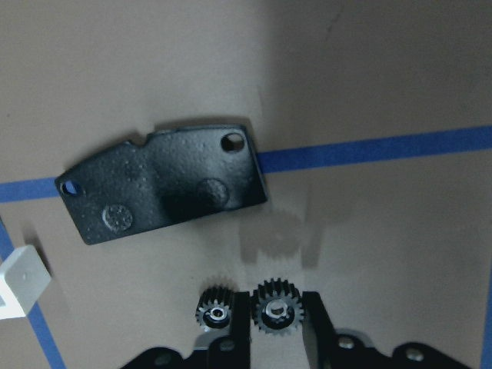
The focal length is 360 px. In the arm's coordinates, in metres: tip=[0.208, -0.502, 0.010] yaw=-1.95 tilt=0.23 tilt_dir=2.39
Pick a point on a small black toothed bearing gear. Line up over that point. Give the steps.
Small black toothed bearing gear: pixel (277, 311)
Going straight down, the gripper lands at: (275, 313)
Offset right in the image ≈ 0.001 m
Offset up in the image ≈ 0.005 m
Image right, in the arm's axes = (cos(yaw), sin(yaw)) = (cos(-1.95), sin(-1.95)) = (-0.370, -0.929)
Image up, in the arm's axes = (-sin(yaw), cos(yaw)) = (0.929, -0.370)
Move = offset right × image right + offset up × image up = 0.001 × (-0.370, -0.929) + 0.005 × (0.929, -0.370) = (0.004, -0.003) m
Target = tip + move = (0.208, -0.502) + (0.004, -0.003) = (0.212, -0.505) m
Length of the move = √(0.004² + (-0.003)²) = 0.005 m
Lined up to begin with (within 0.02 m)? 0.005 < 0.02, so yes
